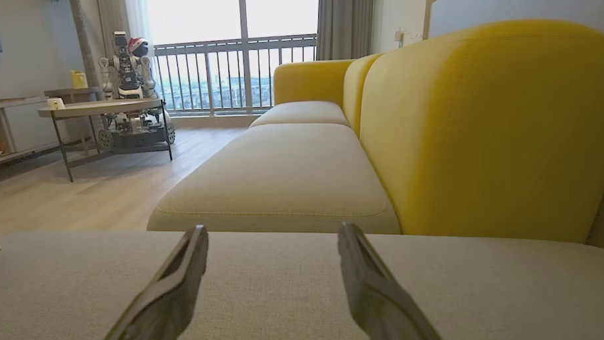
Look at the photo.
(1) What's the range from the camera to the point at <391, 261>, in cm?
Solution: 42 cm.
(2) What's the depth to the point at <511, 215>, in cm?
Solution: 56 cm.
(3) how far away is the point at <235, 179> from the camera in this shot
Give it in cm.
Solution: 80 cm.
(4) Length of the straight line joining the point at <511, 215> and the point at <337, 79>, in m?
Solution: 2.05 m.
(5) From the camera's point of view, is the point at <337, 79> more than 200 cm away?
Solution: Yes.
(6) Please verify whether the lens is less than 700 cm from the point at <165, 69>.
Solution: Yes.
